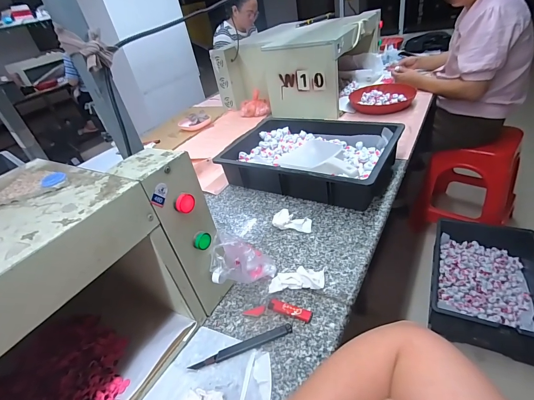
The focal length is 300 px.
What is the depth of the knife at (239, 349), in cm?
45.1
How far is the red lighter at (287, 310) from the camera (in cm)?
48.8
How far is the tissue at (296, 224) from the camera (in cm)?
67.6
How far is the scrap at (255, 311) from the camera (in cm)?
50.2
